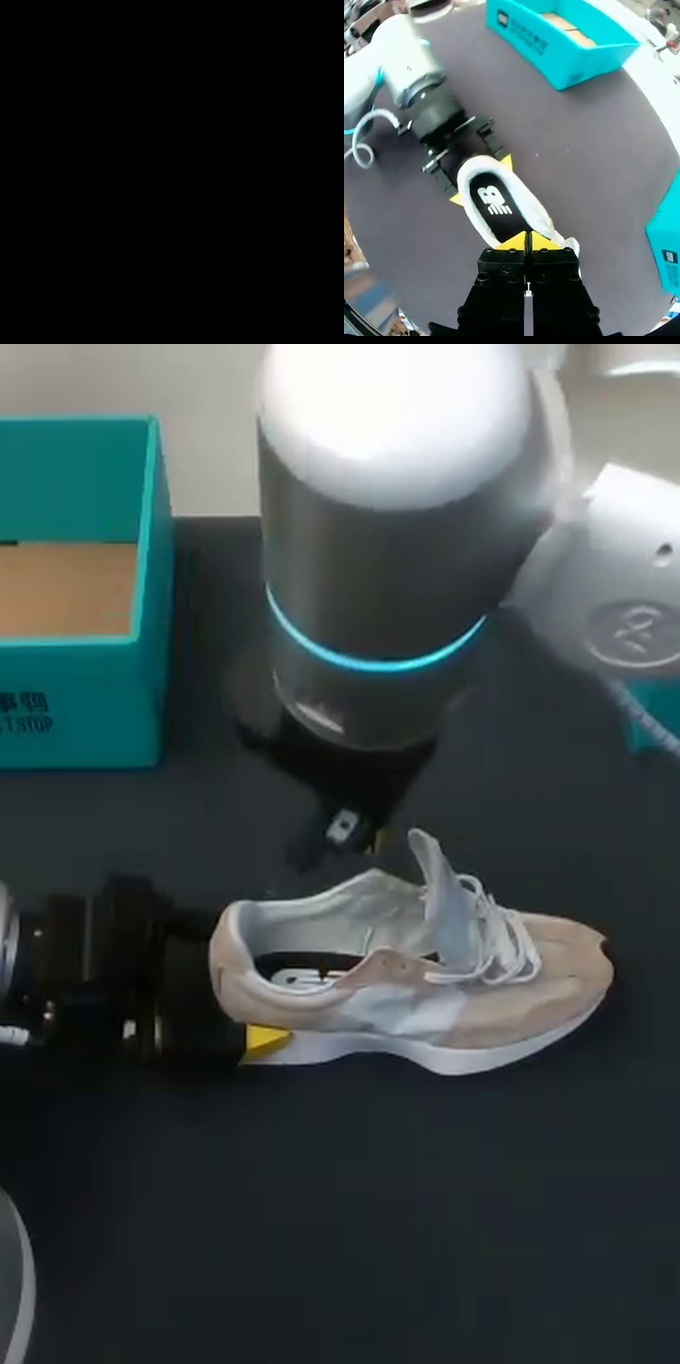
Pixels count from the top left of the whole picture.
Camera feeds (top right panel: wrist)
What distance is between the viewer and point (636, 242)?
28.8 centimetres

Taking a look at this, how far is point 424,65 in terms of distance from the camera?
0.577 feet

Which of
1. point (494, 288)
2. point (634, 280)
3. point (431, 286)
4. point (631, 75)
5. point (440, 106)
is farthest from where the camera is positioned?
point (631, 75)

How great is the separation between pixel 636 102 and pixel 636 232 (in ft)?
1.254

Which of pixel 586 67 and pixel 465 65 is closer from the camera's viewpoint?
pixel 586 67

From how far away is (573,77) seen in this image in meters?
0.299

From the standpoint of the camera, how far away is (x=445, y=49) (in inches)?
13.70

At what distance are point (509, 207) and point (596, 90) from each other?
1.193 ft

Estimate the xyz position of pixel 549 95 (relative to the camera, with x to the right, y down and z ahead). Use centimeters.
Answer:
(8.0, -16.5, 33.5)

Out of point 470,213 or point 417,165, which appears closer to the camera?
point 470,213

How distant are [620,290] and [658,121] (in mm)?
543

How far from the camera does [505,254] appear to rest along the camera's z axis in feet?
0.268

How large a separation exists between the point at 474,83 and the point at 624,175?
40.6cm

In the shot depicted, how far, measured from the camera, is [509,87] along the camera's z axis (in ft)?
1.089

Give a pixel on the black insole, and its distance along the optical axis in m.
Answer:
(494, 201), 0.253 m

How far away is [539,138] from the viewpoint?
0.314 meters

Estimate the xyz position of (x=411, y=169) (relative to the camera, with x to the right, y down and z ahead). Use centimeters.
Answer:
(-20.5, 0.2, 28.6)

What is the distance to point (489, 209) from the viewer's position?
10.03 inches
